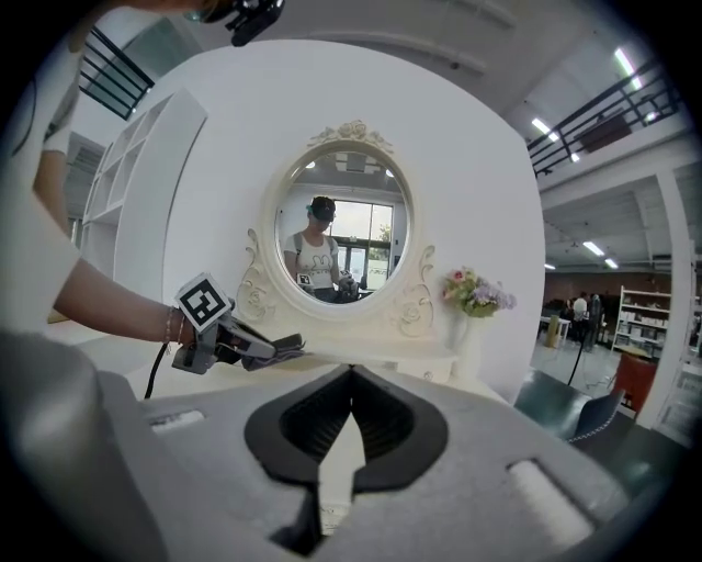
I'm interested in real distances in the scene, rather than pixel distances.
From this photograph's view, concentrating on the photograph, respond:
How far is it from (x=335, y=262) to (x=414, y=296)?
0.28m

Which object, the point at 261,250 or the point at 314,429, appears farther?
the point at 261,250

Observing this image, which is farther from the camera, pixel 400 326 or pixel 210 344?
pixel 400 326

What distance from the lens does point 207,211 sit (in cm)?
51.1

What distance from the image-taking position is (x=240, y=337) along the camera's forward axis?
0.23m

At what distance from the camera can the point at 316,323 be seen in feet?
1.69

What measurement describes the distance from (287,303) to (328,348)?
199mm

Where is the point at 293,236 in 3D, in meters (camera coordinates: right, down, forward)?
(-0.203, -0.157, 0.536)

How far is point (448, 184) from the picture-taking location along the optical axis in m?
0.52

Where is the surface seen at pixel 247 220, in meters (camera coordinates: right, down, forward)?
(-0.368, -0.218, 0.501)

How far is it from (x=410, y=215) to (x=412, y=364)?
0.46 meters

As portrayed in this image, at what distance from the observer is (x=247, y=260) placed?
501 millimetres

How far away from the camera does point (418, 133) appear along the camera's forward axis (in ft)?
1.65

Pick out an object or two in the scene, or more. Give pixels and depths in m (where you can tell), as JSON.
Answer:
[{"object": "cloth", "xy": [279, 356], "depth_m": 0.288}, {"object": "chair", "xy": [576, 412]}]

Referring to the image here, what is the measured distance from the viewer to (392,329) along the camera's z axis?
52.1 cm

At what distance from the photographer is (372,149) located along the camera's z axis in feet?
1.65

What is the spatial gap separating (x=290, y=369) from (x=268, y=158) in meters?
0.73

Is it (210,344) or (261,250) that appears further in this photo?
(261,250)
